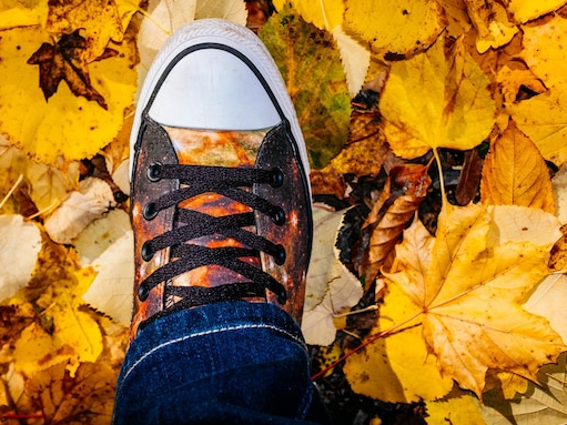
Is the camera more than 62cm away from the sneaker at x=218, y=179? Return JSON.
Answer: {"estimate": false}
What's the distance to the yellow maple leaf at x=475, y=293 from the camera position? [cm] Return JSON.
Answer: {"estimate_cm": 45.6}
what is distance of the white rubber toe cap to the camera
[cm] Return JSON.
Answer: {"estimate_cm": 48.3}
